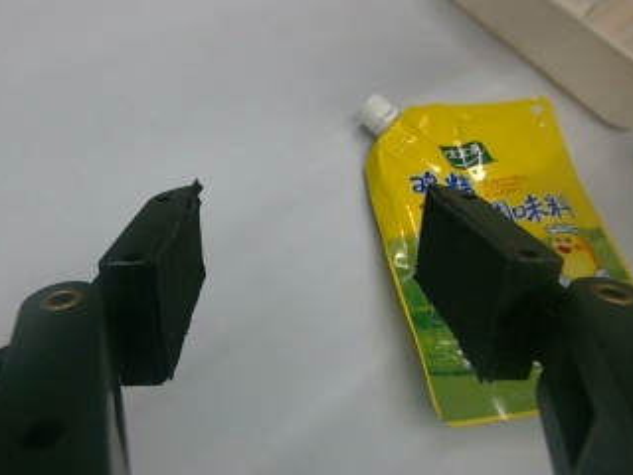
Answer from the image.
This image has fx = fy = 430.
Out of the spot at (525, 107) and the spot at (546, 398), closest to the camera is the spot at (546, 398).
The spot at (440, 135) and the spot at (161, 36) are 20.7 cm apart.
Relative to the camera, the spot at (580, 289) sits at a depth of 7.7 cm.
Looking through the camera, the spot at (161, 36) is about 29.8 cm away.
Measured point to point, the spot at (580, 289) and the spot at (525, 107) are 27.7 cm apart.
In the real scene, the spot at (546, 398) and the spot at (353, 181) are separated by 20.1 cm, point to point.
